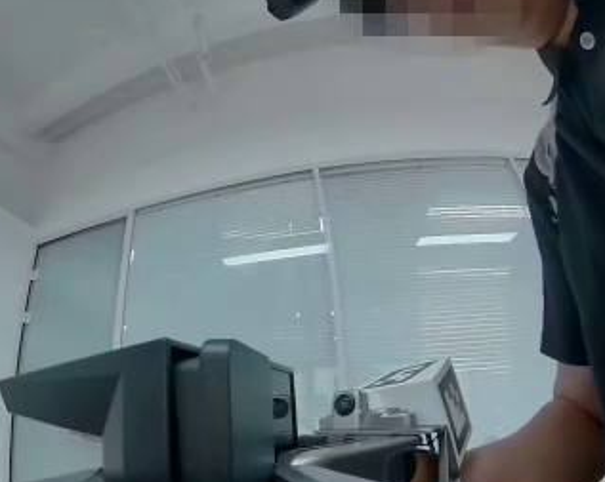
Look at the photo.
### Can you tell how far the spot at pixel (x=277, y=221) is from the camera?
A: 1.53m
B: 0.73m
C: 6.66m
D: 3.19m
A: 1.53m

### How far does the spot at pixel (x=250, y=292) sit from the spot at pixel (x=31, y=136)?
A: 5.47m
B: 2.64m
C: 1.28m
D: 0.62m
B: 2.64m

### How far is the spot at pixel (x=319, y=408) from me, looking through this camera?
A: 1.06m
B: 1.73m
A: 1.06m

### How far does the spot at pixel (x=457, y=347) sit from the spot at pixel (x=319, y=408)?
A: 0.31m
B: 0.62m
B: 0.62m

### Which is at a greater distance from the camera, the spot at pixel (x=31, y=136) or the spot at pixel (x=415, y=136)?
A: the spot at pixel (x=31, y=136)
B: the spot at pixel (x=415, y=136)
A: the spot at pixel (x=31, y=136)

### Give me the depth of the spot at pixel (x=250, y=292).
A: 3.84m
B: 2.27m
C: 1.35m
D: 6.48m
C: 1.35m

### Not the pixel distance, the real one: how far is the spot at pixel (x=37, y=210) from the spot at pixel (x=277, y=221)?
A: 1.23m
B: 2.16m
B: 2.16m

